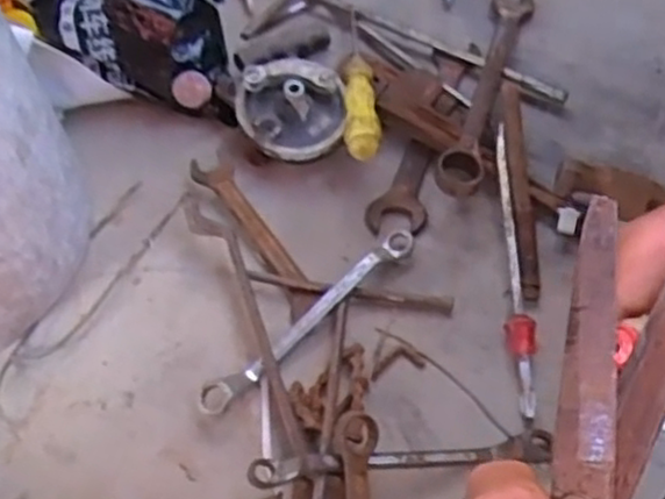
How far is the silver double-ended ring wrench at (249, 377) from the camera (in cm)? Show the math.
Edges: (201, 409), (411, 232)
Physical size parallel to the image plane ~ 22.5 cm
Apparent size = sqrt((411 - 201)**2 + (409 - 232)**2) = 275 px
Focal length ~ 810 px
Depth = focal length * physical size / apparent size = 810 * 22.5 / 275 = 66.3 cm
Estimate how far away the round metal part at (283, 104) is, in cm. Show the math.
Edges: (234, 110), (345, 110)
Physical size parallel to the image plane ~ 10.1 cm
Apparent size = 345 - 234 = 111 px
Depth = focal length * physical size / apparent size = 810 * 10.1 / 111 = 73.7 cm
